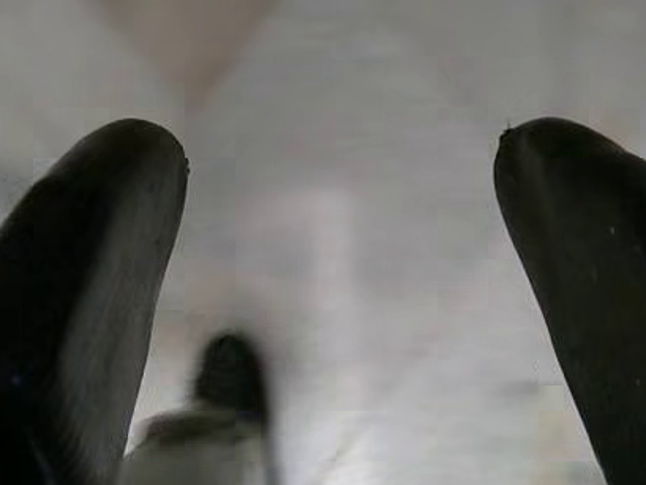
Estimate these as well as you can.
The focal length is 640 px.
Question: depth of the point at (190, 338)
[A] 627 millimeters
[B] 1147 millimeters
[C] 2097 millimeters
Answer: A

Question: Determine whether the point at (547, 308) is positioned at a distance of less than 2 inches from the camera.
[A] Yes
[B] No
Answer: B

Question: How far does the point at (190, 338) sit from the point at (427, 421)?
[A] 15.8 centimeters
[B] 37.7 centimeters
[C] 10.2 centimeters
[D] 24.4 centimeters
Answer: D

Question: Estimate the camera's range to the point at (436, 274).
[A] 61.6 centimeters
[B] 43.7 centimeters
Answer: A

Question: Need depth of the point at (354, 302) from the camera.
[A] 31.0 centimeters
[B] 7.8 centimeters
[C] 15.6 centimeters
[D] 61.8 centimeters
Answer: D

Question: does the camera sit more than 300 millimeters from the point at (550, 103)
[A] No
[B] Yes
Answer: B

